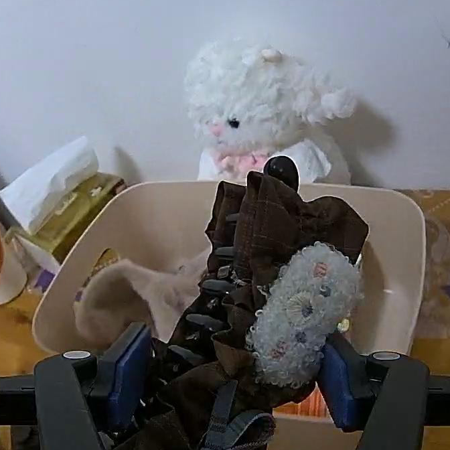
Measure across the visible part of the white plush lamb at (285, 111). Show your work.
Real size ≈ 15.5 cm
Edges: (189, 111), (353, 111)
Apparent size = 353 - 189 = 164 px
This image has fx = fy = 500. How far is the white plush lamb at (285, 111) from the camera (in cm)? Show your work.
Distance from the camera = focal length * real size / apparent size = 500 * 15.5 / 164 = 47.3 cm
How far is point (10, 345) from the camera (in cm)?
53.5
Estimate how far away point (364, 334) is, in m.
0.421
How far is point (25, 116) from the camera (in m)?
0.700
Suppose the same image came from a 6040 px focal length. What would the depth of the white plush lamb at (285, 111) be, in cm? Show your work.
Distance from the camera = focal length * real size / apparent size = 6040 * 15.5 / 164 = 570.9 cm
